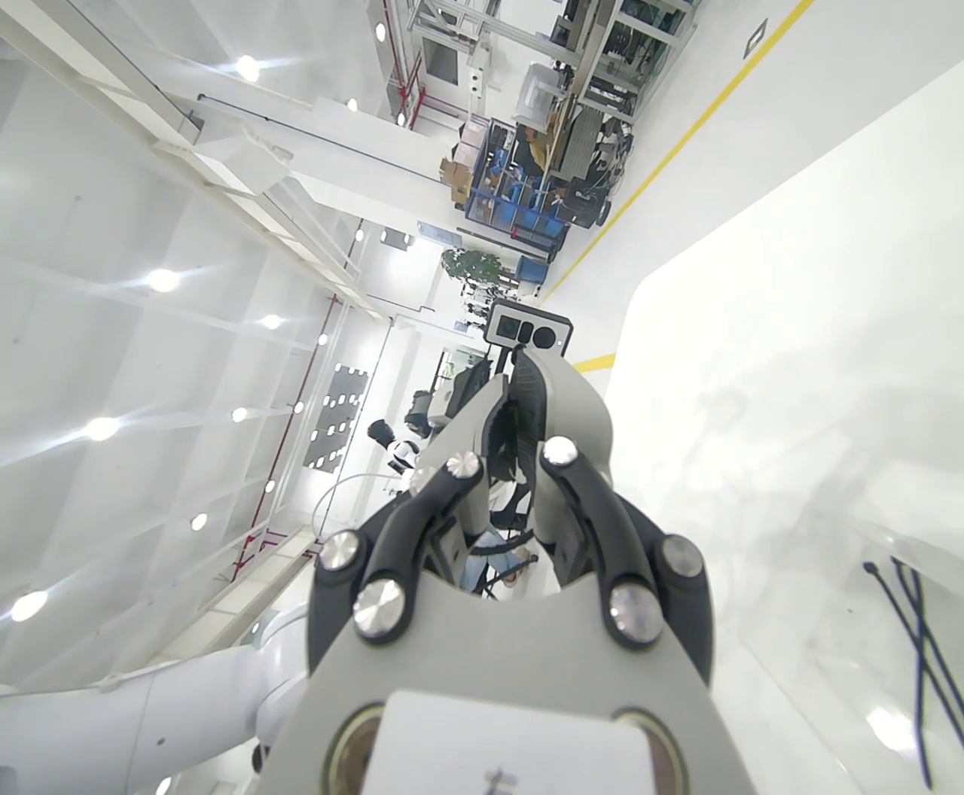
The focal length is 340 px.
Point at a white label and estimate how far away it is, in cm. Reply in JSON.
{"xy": [437, 744], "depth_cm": 4.5}
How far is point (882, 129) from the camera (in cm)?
25.1
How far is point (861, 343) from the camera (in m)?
0.218
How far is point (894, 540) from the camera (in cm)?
17.2
